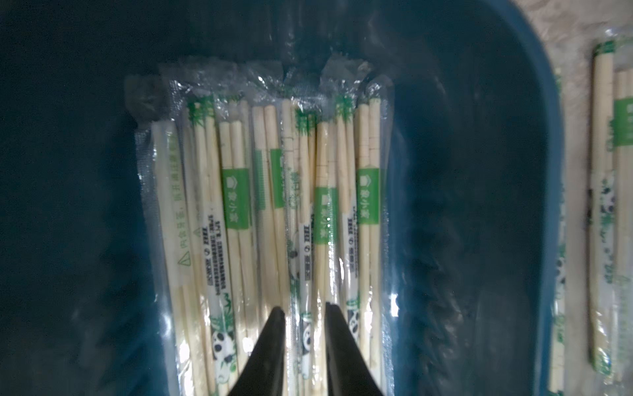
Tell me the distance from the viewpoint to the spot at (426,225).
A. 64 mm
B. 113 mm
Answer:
B. 113 mm
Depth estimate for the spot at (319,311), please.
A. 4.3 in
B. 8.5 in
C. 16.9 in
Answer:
A. 4.3 in
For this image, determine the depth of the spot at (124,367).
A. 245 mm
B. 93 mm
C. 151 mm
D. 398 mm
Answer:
B. 93 mm
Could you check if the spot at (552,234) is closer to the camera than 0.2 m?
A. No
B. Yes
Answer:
B. Yes
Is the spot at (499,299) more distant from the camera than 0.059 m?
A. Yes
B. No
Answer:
A. Yes
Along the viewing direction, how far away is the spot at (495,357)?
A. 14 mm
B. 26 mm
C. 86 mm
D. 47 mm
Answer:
C. 86 mm
